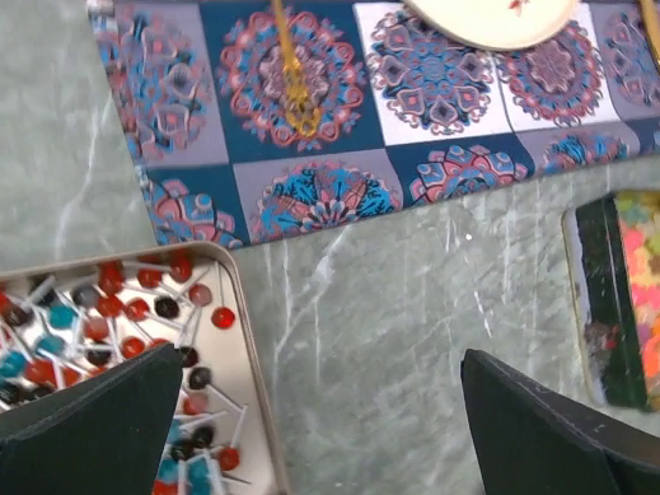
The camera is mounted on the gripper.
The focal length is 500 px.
Query: The plate near column 485, row 19 — left of the gripper or not? Write 1 for yes and 0 for no.
Result: 0
Query: How far forward, along the gripper's axis, is the plate near column 485, row 19 from the tips of the jaws, in centimetres? No need to be exact. Leave out the unit.
Result: 36
